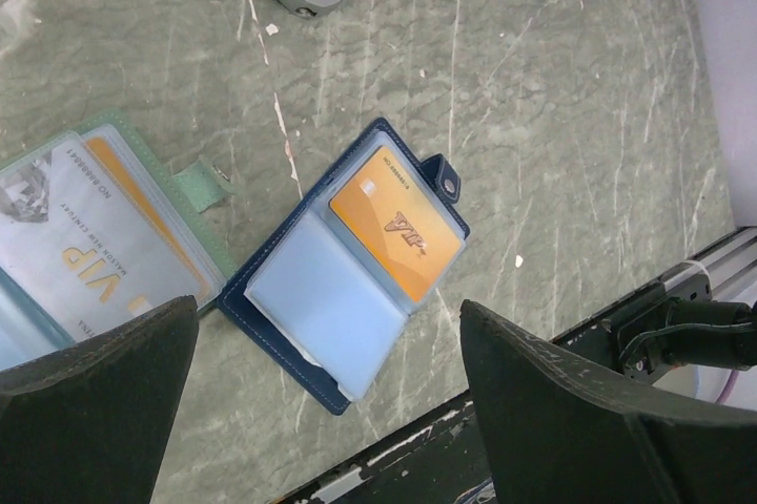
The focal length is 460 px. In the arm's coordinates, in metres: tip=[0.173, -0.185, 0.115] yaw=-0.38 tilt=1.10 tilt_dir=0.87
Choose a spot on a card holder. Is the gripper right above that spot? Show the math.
Card holder: pixel (314, 298)
Going straight down, the gripper lands at: (232, 306)
Gap right in the image ≈ 0.043 m
Gap up in the image ≈ 0.005 m
Image right, in the arm's axes = (cos(yaw), sin(yaw)) = (cos(-0.38), sin(-0.38)) = (0.929, -0.371)
Image up, in the arm's axes = (-sin(yaw), cos(yaw)) = (0.371, 0.929)
Move = gap right × image right + gap up × image up = 0.043 × (0.929, -0.371) + 0.005 × (0.371, 0.929) = (0.042, -0.011) m
Target = tip + move = (0.173, -0.185) + (0.042, -0.011) = (0.215, -0.196) m
Distance to move = √(0.042² + (-0.011)²) = 0.043 m
Lined up (within 0.02 m)? 0.043 ≥ 0.02, so no
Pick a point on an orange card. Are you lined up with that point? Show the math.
Orange card: pixel (382, 207)
Going straight down, the gripper lands at: (232, 306)
Gap right in the image ≈ 0.086 m
Gap up in the image ≈ 0.060 m
Image right, in the arm's axes = (cos(yaw), sin(yaw)) = (cos(-0.38), sin(-0.38)) = (0.929, -0.371)
Image up, in the arm's axes = (-sin(yaw), cos(yaw)) = (0.371, 0.929)
Move = gap right × image right + gap up × image up = 0.086 × (0.929, -0.371) + 0.060 × (0.371, 0.929) = (0.102, 0.024) m
Target = tip + move = (0.173, -0.185) + (0.102, 0.024) = (0.275, -0.161) m
Distance to move = √(0.102² + 0.024²) = 0.105 m
Lined up (within 0.02 m)? 0.105 ≥ 0.02, so no
